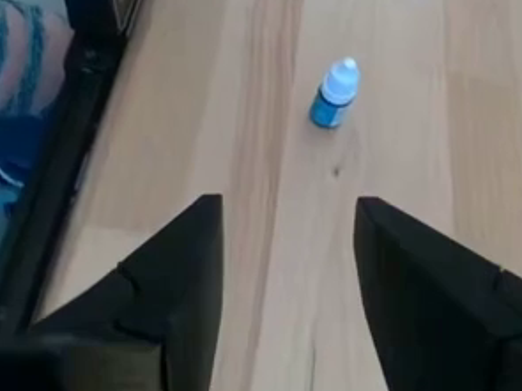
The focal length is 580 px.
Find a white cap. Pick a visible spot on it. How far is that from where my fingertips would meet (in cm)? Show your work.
Where the fingertips would meet: at (297, 221), depth: about 10.9 cm
White cap: at (340, 84), depth: about 29.2 cm
Forward = object depth - fingertip depth = 29.2 - 10.9 = 18.3 cm
Right of the fingertips: about 3.9 cm
Down from the fingertips: about -3.9 cm
Distance = sqrt(forward^2 + right^2 + down^2) = sqrt(18.3^2 + 3.9^2 + (-3.9)^2) = 19.1 cm
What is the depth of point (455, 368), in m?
0.07
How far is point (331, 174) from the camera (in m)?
0.31
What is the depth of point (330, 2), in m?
0.37
